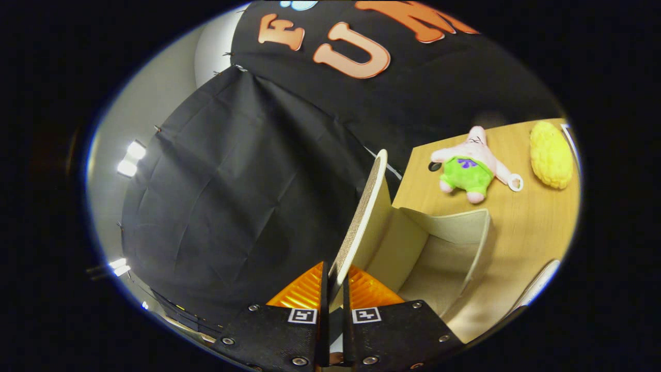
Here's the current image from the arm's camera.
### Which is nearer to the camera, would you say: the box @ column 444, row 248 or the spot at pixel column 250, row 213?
the box @ column 444, row 248

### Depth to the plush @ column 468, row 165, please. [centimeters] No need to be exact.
approximately 31 centimeters

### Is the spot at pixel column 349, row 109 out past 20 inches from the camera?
yes

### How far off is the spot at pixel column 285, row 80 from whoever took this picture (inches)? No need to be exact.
approximately 28 inches

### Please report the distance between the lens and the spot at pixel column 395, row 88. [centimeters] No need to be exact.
approximately 55 centimeters

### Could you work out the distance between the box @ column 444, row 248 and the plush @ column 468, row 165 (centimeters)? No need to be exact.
approximately 24 centimeters

